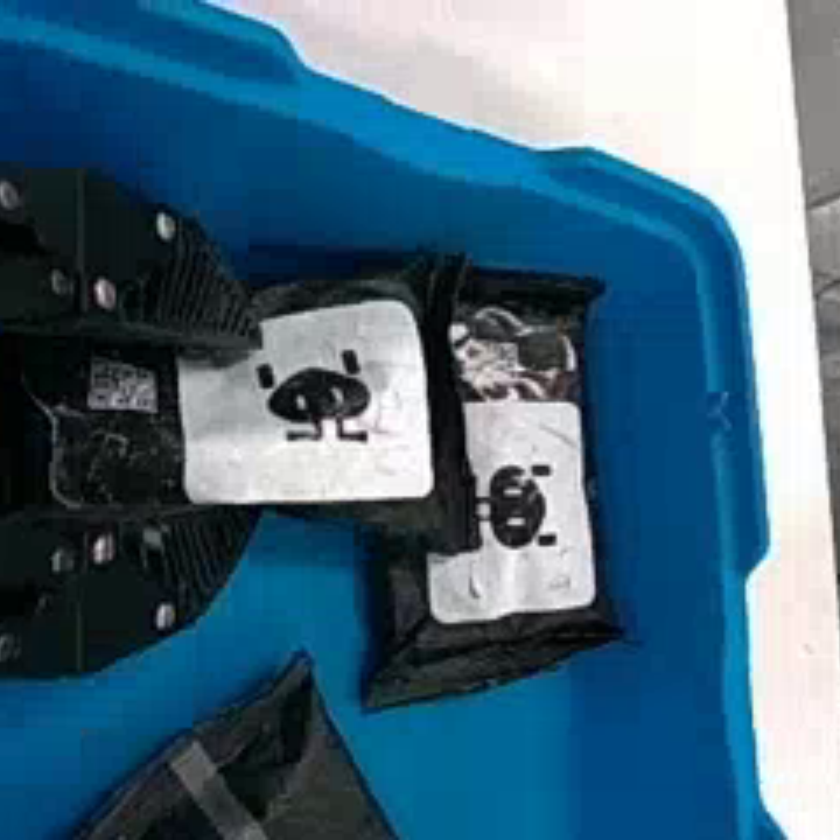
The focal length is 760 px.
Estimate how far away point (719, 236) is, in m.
0.251
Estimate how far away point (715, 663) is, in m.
0.242
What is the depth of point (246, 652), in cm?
20.9
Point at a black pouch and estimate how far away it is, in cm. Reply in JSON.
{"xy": [495, 610], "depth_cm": 23.1}
